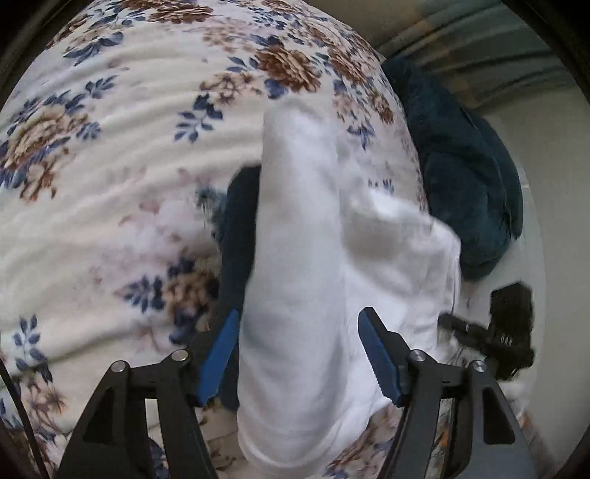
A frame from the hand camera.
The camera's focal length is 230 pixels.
**Question:** Depth reading at the surface at (108, 205)? Measure in cm. Reply in plain English.
**Answer:** Looking through the camera, the surface at (108, 205) is about 17.1 cm away.

**Question:** In this photo, does the surface at (236, 108) lie less than 10 cm from the point the shot was taken from? True or false?
**Answer:** False.

**Question:** From where the camera sits, does the surface at (322, 69) lie nearer than the surface at (466, 171)? True or false?
**Answer:** True.

